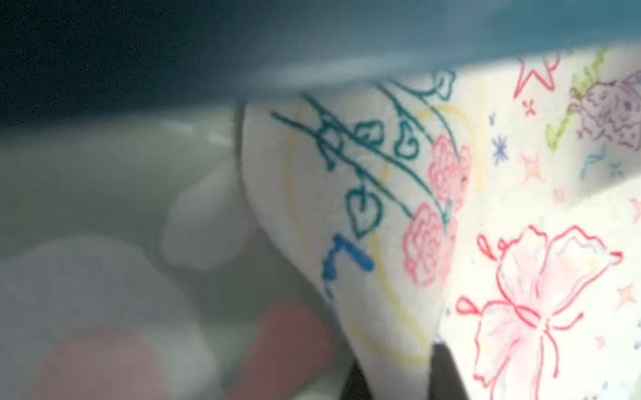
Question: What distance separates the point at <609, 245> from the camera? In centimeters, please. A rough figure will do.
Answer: 14 cm.

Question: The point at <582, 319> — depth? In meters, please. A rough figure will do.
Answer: 0.14 m.

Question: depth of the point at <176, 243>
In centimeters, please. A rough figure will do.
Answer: 9 cm.

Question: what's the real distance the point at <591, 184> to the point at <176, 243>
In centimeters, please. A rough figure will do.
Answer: 12 cm.

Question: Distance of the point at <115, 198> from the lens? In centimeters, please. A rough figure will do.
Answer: 9 cm.

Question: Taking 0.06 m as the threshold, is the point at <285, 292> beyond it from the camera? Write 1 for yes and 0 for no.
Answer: 1

